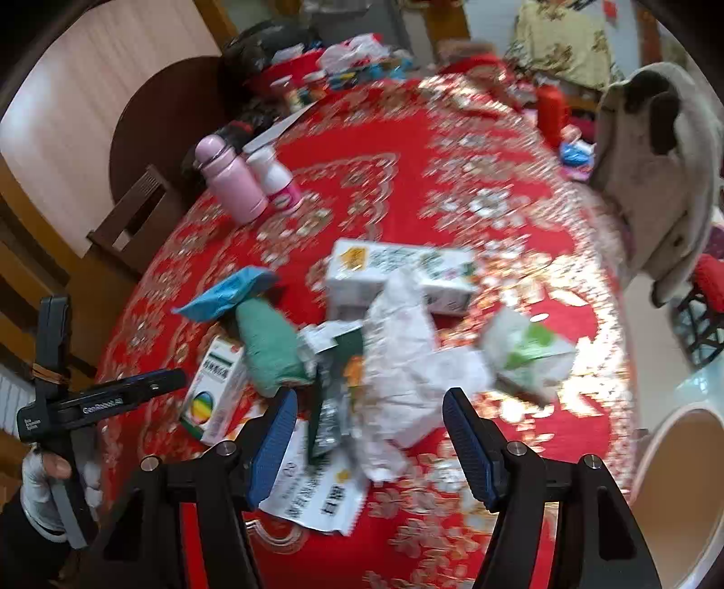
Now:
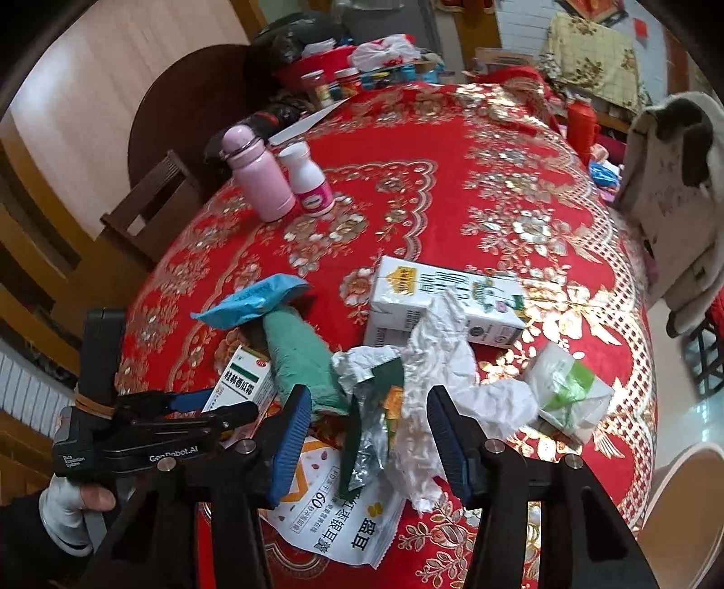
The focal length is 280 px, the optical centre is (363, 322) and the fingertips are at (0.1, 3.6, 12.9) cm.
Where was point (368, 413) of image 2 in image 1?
[332, 382]
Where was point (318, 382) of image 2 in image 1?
[283, 356]
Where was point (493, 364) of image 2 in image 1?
[451, 331]
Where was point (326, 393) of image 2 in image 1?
[290, 365]
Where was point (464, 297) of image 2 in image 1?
[412, 269]
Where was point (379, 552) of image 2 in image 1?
[349, 518]
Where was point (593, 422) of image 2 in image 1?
[557, 380]
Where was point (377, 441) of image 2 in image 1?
[340, 409]
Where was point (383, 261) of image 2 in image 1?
[338, 244]
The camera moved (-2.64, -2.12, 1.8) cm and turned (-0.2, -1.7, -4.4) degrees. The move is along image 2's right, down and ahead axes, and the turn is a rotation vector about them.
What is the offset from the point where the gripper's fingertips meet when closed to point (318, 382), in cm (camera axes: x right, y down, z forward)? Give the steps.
Same point in image 1: (283, 356)
Lens distortion: small
Without the rotation = (283, 356) rotated by (0.2, 1.7, 4.4) degrees = (290, 349)
Shift in y = 349 - 382 = -33 px
Pixels from centre = 349 - 322 = 27 px
Depth = (focal length · move down - pixels from centre · move ahead) / shift = (280 · (-2.12) - 27 · 1.8) / (-33) = (-593.6 - 48.6) / (-33) = -642.2 / (-33) = 19.5 cm
Right of the camera ≈ -3.3 cm
Down from the camera ≈ 4.3 cm
From the fingertips = (right, down, depth) - fingertips = (-3.3, 4.3, 19.5) - (0.1, 3.6, 12.9) = (-3.4, 0.7, 6.6) cm
Would the fingertips close on that exact spot? no
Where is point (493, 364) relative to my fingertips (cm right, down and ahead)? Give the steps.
Same point in image 1: (451, 331)
Lens distortion: too large to triangulate
Depth ≈ 21.1 cm
Right of the camera ≈ 10.6 cm
Down from the camera ≈ 3.5 cm
From the fingertips = (right, down, depth) - fingertips = (10.6, 3.5, 21.1) - (0.1, 3.6, 12.9) = (10.5, -0.1, 8.2) cm
Would the fingertips close on that exact spot? no
